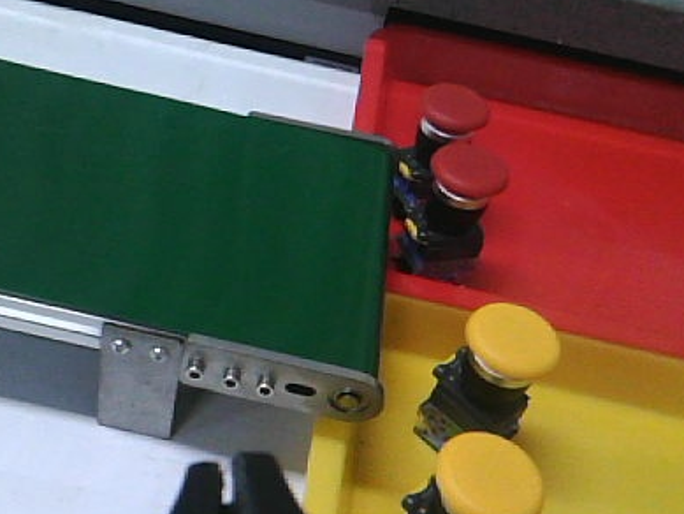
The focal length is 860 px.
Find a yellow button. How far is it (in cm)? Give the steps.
Position in the image: (491, 490)
Opposite edges: (436, 482), (542, 482)
Size in the image = 542 − 436 = 106 px
Actual size ≈ 3.7 cm
Depth = focal length × actual size ÷ size in the image = 860 × 3.7 ÷ 106 = 30.0 cm
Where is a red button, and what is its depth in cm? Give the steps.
Position in the image: (456, 108)
Opposite edges: (422, 109), (487, 109)
Size in the image = 487 − 422 = 65 px
Actual size ≈ 3.4 cm
Depth = focal length × actual size ÷ size in the image = 860 × 3.4 ÷ 65 = 45.0 cm
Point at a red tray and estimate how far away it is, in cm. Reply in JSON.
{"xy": [640, 226], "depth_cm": 52.7}
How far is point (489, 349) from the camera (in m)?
0.345
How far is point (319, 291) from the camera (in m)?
0.364
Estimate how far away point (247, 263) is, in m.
0.370
